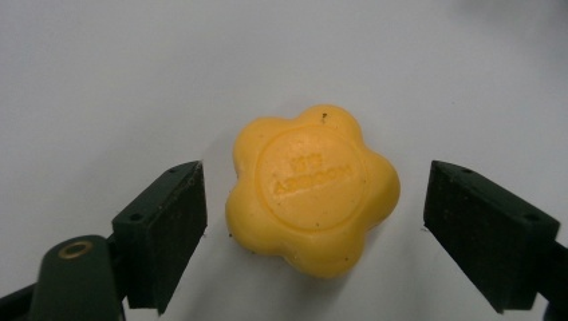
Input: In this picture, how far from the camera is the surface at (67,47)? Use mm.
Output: 159 mm
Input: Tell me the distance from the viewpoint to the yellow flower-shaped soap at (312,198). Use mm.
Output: 96 mm
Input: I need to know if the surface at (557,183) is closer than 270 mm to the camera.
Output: yep
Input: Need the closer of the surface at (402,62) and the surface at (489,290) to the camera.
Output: the surface at (489,290)
